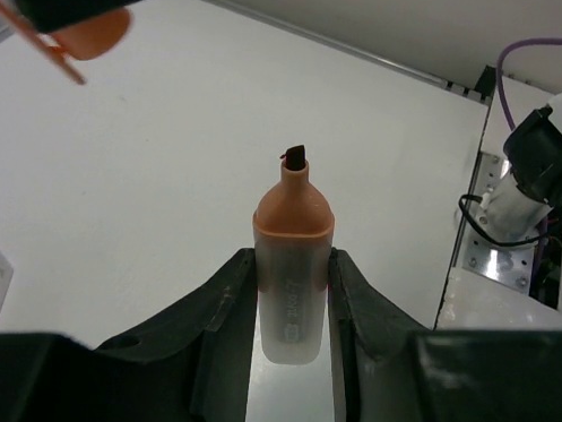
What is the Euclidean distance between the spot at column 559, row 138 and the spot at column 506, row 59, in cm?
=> From the spot at column 559, row 138 to the spot at column 506, row 59 it is 35.7 centimeters.
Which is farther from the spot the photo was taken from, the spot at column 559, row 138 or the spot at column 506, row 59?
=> From the camera's viewpoint, the farther of the spot at column 559, row 138 and the spot at column 506, row 59 is the spot at column 506, row 59.
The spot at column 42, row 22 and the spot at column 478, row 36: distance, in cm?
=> distance from the spot at column 42, row 22 to the spot at column 478, row 36 is roughly 76.3 centimeters
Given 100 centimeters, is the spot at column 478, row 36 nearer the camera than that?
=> yes
